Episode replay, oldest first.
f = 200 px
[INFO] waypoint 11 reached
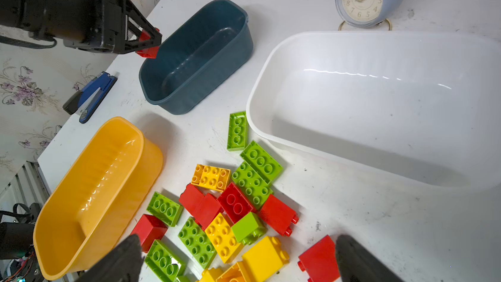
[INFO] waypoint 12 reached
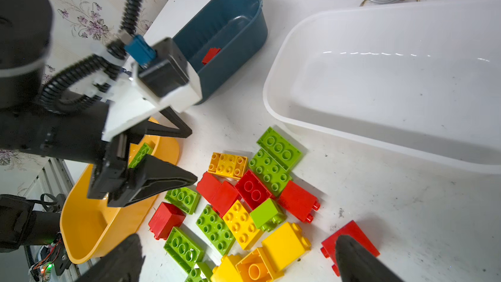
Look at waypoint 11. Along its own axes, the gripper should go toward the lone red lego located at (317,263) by 0.082 m right and 0.113 m down.
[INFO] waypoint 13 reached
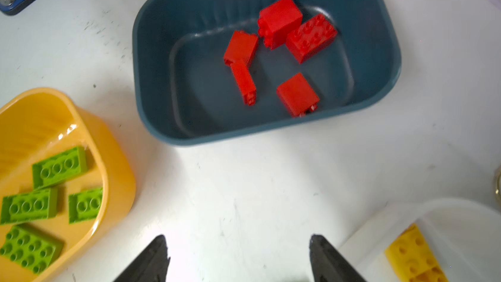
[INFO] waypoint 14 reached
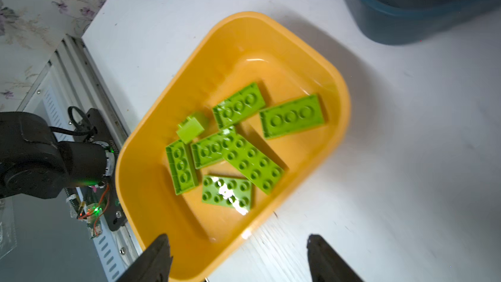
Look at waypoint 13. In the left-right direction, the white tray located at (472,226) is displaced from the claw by 0.200 m right.
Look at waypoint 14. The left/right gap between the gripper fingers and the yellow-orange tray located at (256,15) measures 0.022 m right.
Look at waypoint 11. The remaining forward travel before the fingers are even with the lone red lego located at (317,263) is 0.060 m.
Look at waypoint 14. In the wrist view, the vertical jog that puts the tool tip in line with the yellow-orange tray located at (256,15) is 0.093 m up.
